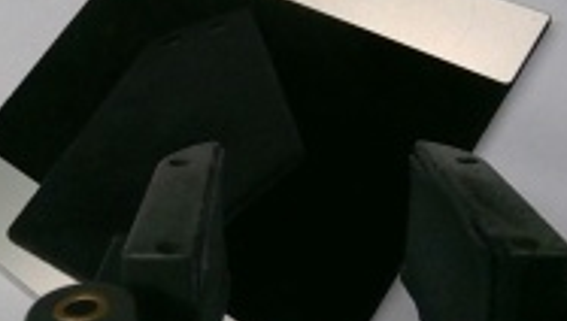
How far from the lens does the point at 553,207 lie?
189 millimetres

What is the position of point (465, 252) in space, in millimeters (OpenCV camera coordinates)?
(22, 11, 79)

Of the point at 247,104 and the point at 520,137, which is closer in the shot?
the point at 520,137

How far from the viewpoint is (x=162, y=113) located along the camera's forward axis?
22.5 cm

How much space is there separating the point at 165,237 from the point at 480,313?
0.04m

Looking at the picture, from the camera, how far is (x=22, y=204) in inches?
8.79

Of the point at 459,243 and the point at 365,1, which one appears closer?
the point at 459,243

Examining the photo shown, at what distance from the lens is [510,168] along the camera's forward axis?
7.73 inches

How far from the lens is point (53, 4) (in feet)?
0.87

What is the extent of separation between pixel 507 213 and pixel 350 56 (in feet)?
0.47

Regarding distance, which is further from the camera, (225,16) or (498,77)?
(225,16)

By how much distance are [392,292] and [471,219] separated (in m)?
0.11

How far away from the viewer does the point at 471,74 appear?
207 millimetres

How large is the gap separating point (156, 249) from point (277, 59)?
0.16 metres

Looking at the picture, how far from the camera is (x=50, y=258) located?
21.2 centimetres

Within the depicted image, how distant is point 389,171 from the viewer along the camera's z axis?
0.20 m

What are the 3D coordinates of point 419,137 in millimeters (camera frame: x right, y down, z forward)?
(41, -7, 202)

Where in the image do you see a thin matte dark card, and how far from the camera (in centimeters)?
(207,89), 22.6 centimeters
